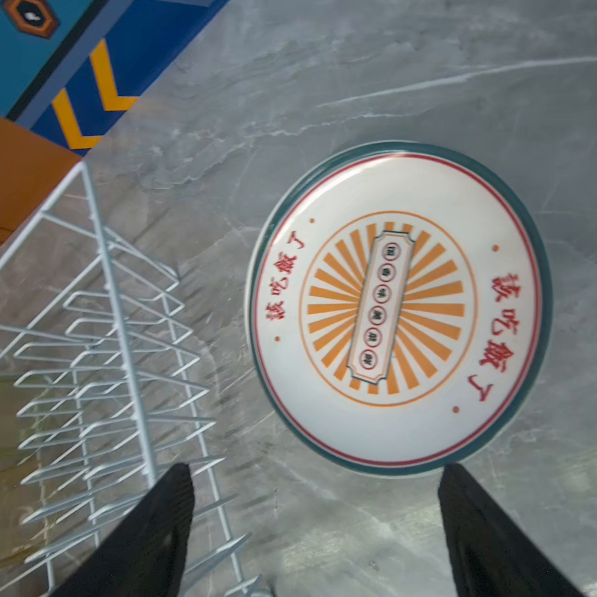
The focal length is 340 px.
Prompt: Tell me which way, left or right, the TCP should go for the plates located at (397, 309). Format: JSON
Response: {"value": "right"}

Prompt: In gripper-forward terms, how far away is the plates from the tips (cm)? Format: JSON
Response: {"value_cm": 11}

